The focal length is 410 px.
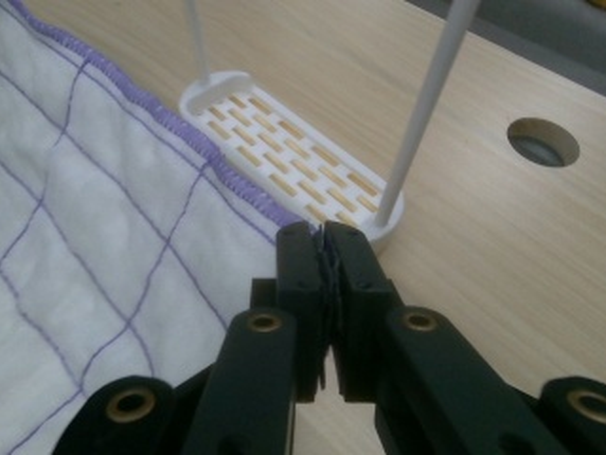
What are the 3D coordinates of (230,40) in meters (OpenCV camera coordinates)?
(-0.063, -0.161, 0.351)

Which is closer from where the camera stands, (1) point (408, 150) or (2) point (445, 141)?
(1) point (408, 150)

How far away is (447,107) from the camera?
32.0 centimetres

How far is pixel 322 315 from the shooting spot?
0.279 ft

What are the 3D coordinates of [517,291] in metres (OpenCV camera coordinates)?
(0.120, 0.035, 0.237)

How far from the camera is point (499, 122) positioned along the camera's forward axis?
1.030 feet

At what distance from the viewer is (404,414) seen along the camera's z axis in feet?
0.218

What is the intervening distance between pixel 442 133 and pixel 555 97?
0.108 meters

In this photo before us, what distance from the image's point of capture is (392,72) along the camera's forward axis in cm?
33.9

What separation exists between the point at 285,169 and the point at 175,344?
122 mm

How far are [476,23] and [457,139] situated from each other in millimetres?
1521

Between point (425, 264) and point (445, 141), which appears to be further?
point (445, 141)

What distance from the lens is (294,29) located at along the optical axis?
365 mm

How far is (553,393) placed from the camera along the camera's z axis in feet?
0.188

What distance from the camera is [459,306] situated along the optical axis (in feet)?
0.752

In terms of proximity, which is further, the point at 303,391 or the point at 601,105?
the point at 601,105

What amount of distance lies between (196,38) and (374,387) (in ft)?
0.789

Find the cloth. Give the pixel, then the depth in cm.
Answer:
(19, 256), 22.5 cm
